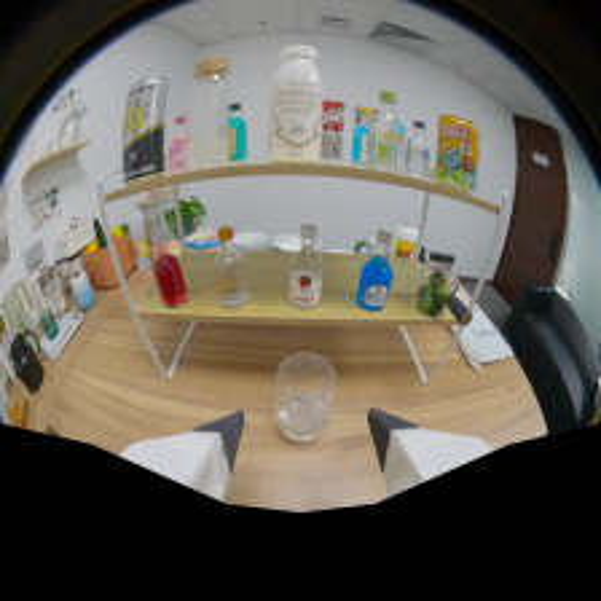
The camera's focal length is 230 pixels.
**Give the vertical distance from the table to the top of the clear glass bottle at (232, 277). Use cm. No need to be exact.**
Its top is 25 centimetres up.

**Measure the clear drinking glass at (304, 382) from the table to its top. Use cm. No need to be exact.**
It stands 13 centimetres high.

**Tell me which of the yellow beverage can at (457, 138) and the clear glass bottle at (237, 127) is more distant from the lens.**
The clear glass bottle sits farther back.

